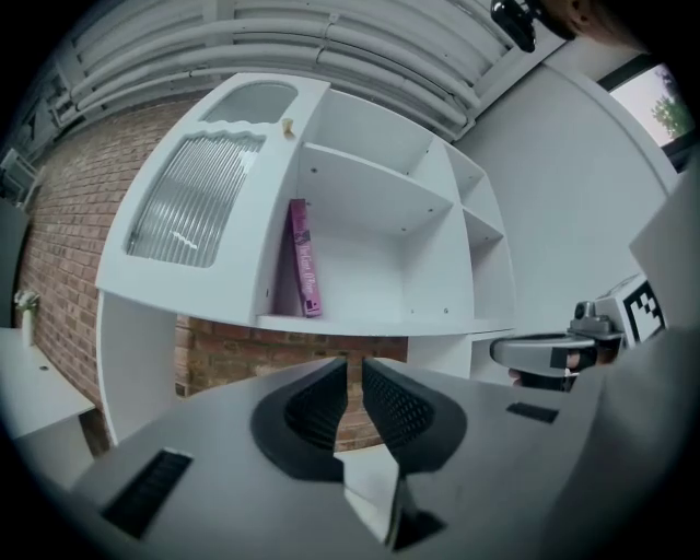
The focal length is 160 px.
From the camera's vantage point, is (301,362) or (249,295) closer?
(249,295)

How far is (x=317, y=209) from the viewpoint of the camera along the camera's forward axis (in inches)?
17.89

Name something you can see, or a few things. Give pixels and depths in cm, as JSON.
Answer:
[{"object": "pink book", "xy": [304, 257], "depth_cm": 30.0}]

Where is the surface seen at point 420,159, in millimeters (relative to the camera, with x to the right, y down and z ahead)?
(257, -454, 521)

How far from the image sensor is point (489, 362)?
0.445m

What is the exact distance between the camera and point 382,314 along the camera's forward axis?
507mm

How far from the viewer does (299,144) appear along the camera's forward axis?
0.787 ft

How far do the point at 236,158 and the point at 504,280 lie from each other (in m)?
0.778

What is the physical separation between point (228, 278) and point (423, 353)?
1.590 feet

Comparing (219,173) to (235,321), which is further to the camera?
(219,173)

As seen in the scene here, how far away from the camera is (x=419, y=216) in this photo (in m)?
0.444

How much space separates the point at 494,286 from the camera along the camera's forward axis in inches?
18.91

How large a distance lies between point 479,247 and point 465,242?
29.7 centimetres

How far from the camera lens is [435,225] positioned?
1.414ft

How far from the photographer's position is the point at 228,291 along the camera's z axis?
0.165 m

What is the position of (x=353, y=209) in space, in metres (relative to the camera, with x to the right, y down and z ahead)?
(0.003, -0.196, 0.447)

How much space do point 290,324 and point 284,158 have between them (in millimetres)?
253

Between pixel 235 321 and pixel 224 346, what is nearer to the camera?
pixel 235 321
